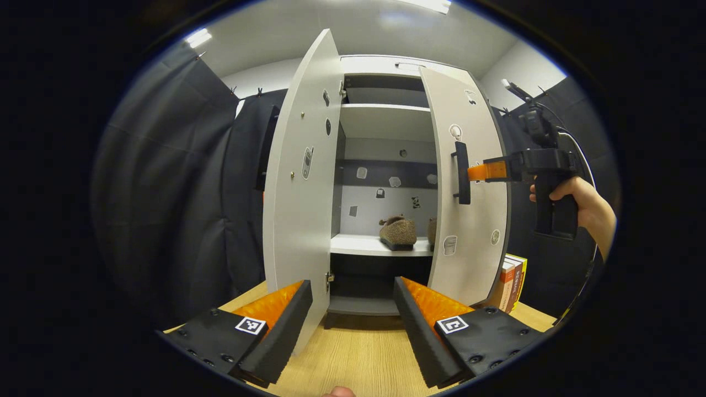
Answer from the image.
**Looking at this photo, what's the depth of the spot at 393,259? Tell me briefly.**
70.6 centimetres from the camera.

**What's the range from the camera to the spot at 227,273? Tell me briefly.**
Maybe 76.9 centimetres.

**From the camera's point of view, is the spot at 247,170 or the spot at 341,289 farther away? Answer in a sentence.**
The spot at 247,170, it's more distant.

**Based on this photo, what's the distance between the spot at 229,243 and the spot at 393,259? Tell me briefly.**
Approximately 89.7 centimetres.

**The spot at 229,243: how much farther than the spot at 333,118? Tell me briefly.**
Around 40.6 centimetres deeper.

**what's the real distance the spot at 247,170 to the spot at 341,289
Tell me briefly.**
About 87.4 centimetres, straight-line.

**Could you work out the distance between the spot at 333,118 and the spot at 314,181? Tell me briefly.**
Straight line: 22.5 centimetres.

